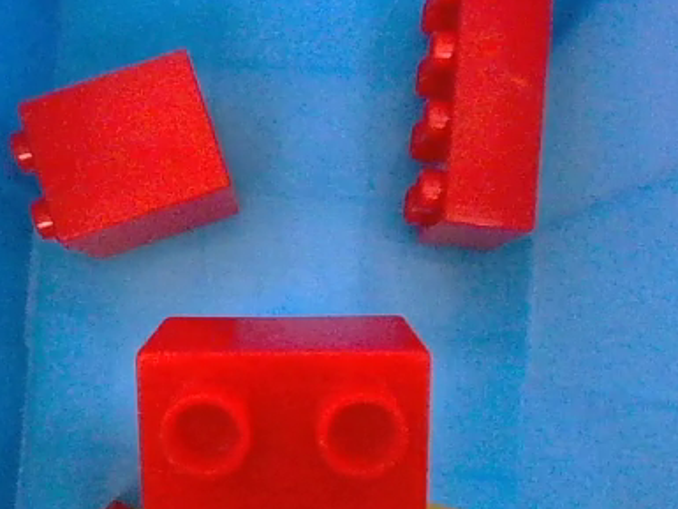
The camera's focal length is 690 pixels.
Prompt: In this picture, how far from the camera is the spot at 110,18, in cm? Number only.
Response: 17.7

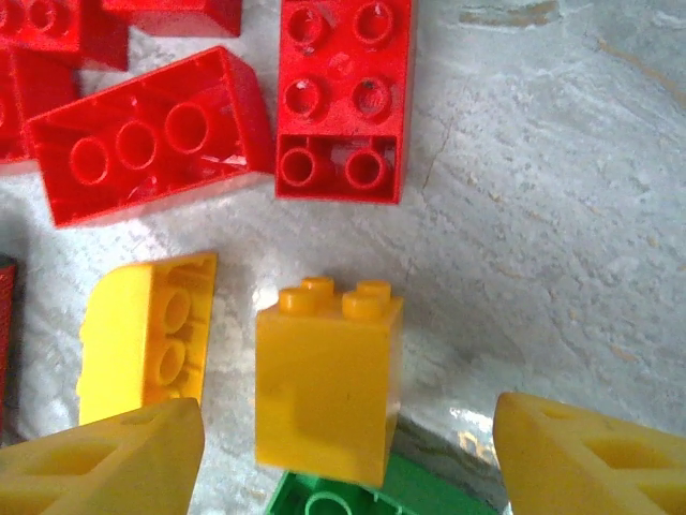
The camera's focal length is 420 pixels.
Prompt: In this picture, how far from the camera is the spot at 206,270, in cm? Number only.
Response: 13.0

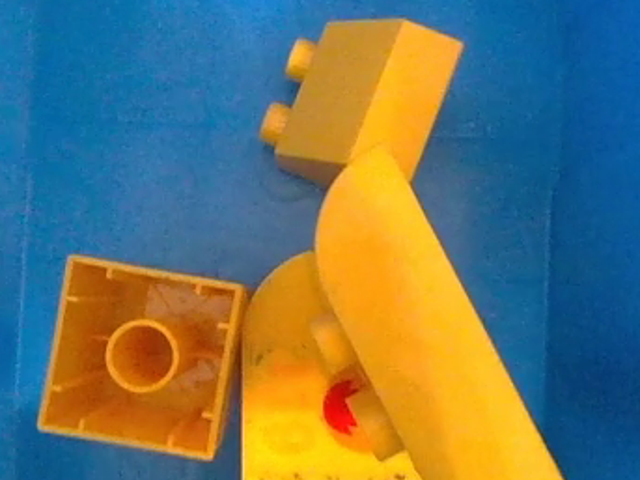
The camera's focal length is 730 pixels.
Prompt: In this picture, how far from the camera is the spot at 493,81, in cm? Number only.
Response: 17.9

